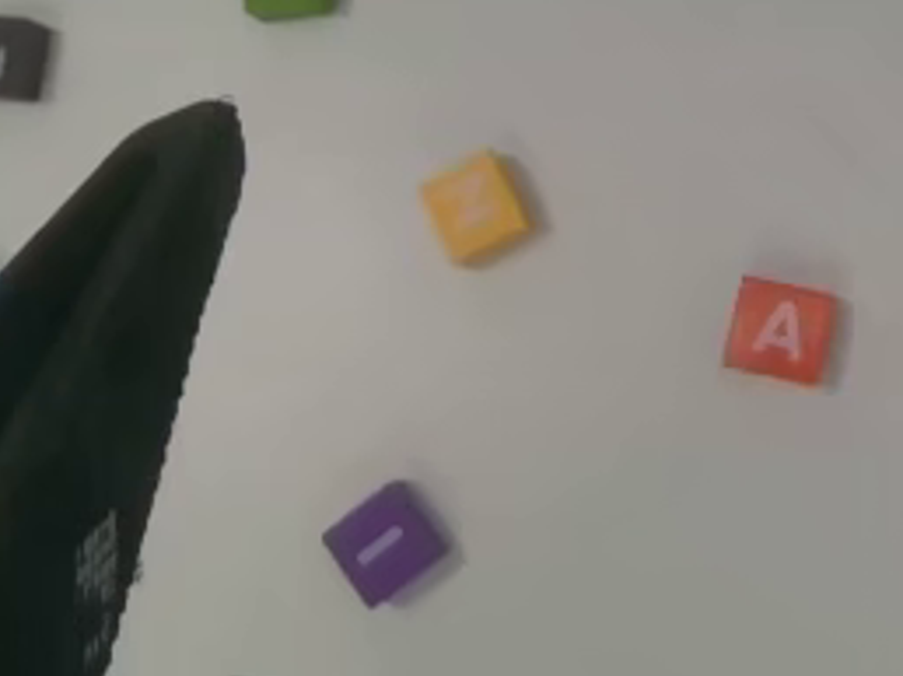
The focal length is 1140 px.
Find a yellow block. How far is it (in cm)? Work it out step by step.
Location: (474, 211)
Opposite edges: (456, 168), (496, 250)
Apparent size = √((496 - 456)² + (250 - 168)²) = 91 px
True size ≈ 3.1 cm
Distance from the camera = focal length · true size / apparent size = 1140 · 3.1 / 91 = 38.8 cm
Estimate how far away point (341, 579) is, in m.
0.389
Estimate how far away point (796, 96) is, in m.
0.387
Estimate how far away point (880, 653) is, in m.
0.356
